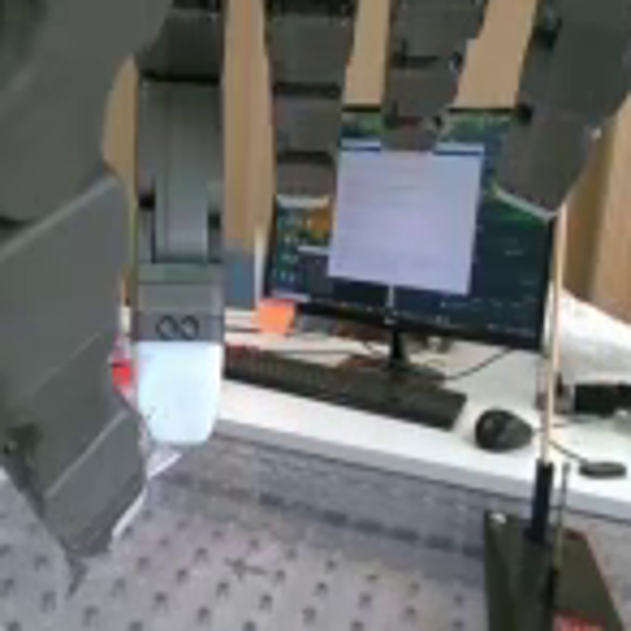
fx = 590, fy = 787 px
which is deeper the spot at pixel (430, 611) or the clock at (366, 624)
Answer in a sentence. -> I can't answer that: there isn't a clock in the photo.
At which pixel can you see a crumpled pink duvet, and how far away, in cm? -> I don't see any crumpled pink duvet in this image.
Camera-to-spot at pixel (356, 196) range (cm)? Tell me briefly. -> Looks like 120 cm.
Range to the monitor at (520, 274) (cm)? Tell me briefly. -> Approximately 108 cm.
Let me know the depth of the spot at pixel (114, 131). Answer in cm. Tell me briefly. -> 326 cm, roughly.
